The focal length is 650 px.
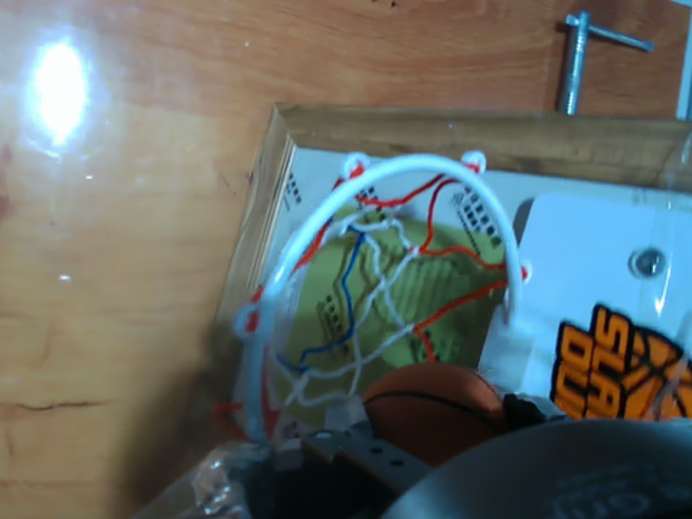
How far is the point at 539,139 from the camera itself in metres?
0.325

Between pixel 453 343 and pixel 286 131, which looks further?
pixel 286 131

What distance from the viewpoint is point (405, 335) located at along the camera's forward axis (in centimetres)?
35.4

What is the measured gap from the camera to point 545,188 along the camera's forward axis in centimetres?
32.1

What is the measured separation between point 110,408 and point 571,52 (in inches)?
18.36

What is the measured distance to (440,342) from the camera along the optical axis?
342 mm

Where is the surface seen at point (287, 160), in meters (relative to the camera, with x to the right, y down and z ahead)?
(-0.042, -0.071, 0.465)

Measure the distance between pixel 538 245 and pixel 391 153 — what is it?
0.401ft

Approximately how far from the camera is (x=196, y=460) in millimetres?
494

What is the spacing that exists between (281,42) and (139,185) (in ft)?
0.488

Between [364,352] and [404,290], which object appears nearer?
[404,290]

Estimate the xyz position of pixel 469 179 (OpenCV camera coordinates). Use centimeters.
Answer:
(4.8, -3.1, 25.8)

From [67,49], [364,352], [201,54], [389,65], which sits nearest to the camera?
[364,352]

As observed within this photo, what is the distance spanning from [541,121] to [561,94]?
0.866 feet

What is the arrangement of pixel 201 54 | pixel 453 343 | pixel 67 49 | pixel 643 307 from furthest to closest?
1. pixel 201 54
2. pixel 67 49
3. pixel 453 343
4. pixel 643 307

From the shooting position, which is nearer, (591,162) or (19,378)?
(591,162)

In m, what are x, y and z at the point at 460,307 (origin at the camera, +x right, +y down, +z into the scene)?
(0.059, 0.025, 0.337)

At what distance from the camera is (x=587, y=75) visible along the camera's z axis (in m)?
0.573

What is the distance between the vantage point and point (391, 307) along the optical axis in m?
0.361

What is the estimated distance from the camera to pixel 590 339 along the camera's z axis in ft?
0.933

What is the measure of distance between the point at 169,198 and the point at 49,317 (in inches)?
4.65

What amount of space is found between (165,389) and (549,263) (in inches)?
12.02

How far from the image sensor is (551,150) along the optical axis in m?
0.320
